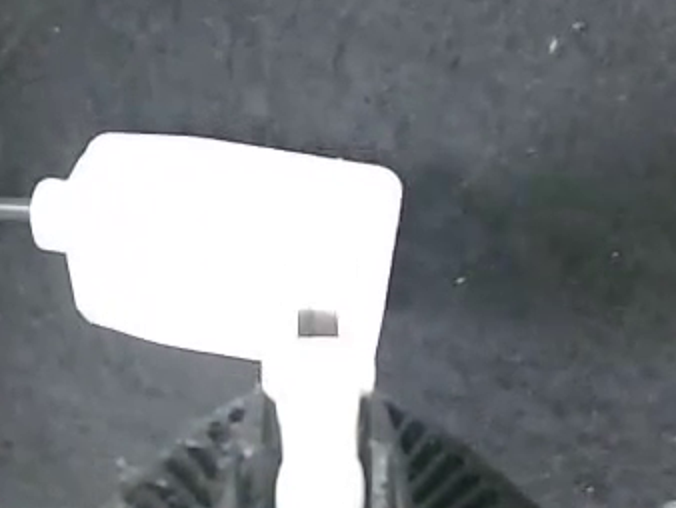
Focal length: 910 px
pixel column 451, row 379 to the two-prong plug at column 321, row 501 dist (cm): 5.4
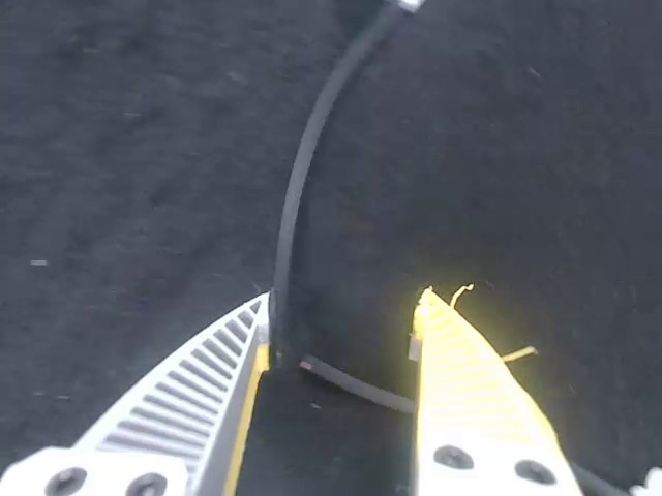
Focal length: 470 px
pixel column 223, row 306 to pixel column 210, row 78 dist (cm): 7.1
